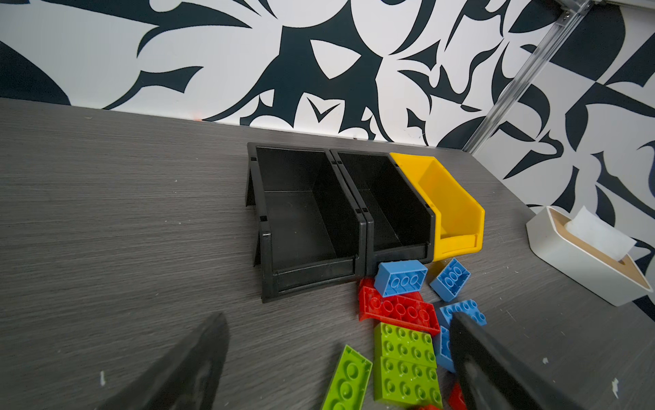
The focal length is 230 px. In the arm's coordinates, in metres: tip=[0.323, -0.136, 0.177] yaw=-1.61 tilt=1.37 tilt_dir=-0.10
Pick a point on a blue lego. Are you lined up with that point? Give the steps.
Blue lego: pixel (401, 276)
Going straight down, the gripper lands: below the image
Offset right in the image ≈ 0.126 m
Offset up in the image ≈ 0.121 m
Image right, in the arm's axes = (cos(yaw), sin(yaw)) = (cos(-1.61), sin(-1.61)) = (-0.039, -0.999)
Image up, in the arm's axes = (-sin(yaw), cos(yaw)) = (0.999, -0.039)
Move = offset right * image right + offset up * image up = 0.126 * (-0.039, -0.999) + 0.121 * (0.999, -0.039) = (0.116, -0.131) m
Goal = tip + move = (0.323, -0.136) + (0.116, -0.131) = (0.439, -0.267) m
Distance to move = sqrt(0.116^2 + (-0.131)^2) = 0.175 m
Lined up (within 0.02 m)? 0.175 >= 0.02, so no
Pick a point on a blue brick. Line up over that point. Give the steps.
Blue brick: pixel (449, 282)
Going straight down, the gripper lands: below the image
Offset right in the image ≈ 0.221 m
Offset up in the image ≈ 0.143 m
Image right, in the arm's axes = (cos(yaw), sin(yaw)) = (cos(-1.61), sin(-1.61)) = (-0.039, -0.999)
Image up, in the arm's axes = (-sin(yaw), cos(yaw)) = (0.999, -0.039)
Move = offset right * image right + offset up * image up = 0.221 * (-0.039, -0.999) + 0.143 * (0.999, -0.039) = (0.134, -0.226) m
Goal = tip + move = (0.323, -0.136) + (0.134, -0.226) = (0.457, -0.362) m
Distance to move = sqrt(0.134^2 + (-0.226)^2) = 0.263 m
Lined up before moving (within 0.02 m)? 0.263 >= 0.02, so no
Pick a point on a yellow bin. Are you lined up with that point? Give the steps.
Yellow bin: pixel (458, 209)
Going straight down, the gripper lands: below the image
Offset right in the image ≈ 0.269 m
Offset up in the image ≈ 0.264 m
Image right, in the arm's axes = (cos(yaw), sin(yaw)) = (cos(-1.61), sin(-1.61)) = (-0.039, -0.999)
Image up, in the arm's axes = (-sin(yaw), cos(yaw)) = (0.999, -0.039)
Move = offset right * image right + offset up * image up = 0.269 * (-0.039, -0.999) + 0.264 * (0.999, -0.039) = (0.253, -0.279) m
Goal = tip + move = (0.323, -0.136) + (0.253, -0.279) = (0.576, -0.415) m
Distance to move = sqrt(0.253^2 + (-0.279)^2) = 0.377 m
Lined up (within 0.02 m)? 0.377 >= 0.02, so no
